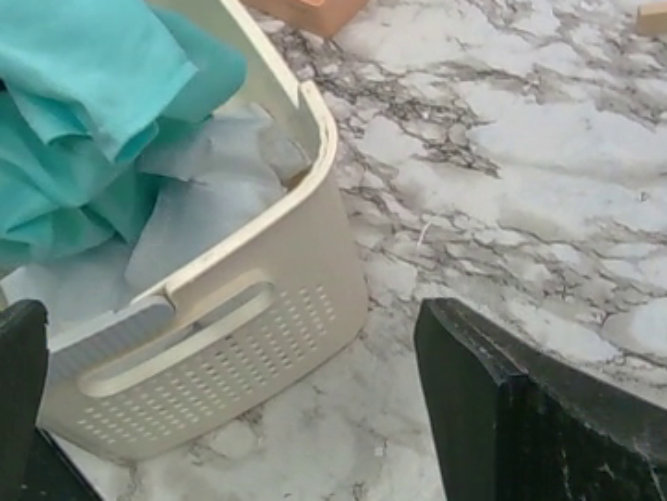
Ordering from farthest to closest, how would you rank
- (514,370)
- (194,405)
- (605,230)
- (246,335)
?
(605,230)
(194,405)
(246,335)
(514,370)

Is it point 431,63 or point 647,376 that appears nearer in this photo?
point 647,376

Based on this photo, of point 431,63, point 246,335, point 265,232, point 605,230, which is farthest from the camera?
point 431,63

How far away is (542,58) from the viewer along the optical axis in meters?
0.64

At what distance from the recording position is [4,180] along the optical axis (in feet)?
1.22

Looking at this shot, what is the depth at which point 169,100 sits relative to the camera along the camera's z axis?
1.139 feet

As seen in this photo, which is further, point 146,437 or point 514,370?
point 146,437

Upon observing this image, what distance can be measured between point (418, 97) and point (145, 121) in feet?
1.16

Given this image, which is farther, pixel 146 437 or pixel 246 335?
pixel 146 437

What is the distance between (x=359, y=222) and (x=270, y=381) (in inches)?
6.18

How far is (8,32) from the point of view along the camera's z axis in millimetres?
334

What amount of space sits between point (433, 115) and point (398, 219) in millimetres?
109

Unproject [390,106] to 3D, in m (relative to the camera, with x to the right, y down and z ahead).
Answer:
(0.050, -0.127, 0.644)

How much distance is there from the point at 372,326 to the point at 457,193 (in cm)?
13.0

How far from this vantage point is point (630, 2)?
2.134ft

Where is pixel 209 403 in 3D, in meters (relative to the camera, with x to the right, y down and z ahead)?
(-0.081, 0.099, 0.471)

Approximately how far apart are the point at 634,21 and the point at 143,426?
52.0 cm

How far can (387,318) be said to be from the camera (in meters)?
0.54

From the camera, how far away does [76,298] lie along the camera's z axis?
1.665ft

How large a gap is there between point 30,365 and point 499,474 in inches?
3.33

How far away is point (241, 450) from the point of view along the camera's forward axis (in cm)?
50.6

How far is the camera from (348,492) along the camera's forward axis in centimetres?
47.7

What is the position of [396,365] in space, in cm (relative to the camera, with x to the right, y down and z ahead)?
(4.3, 7.9, 51.7)
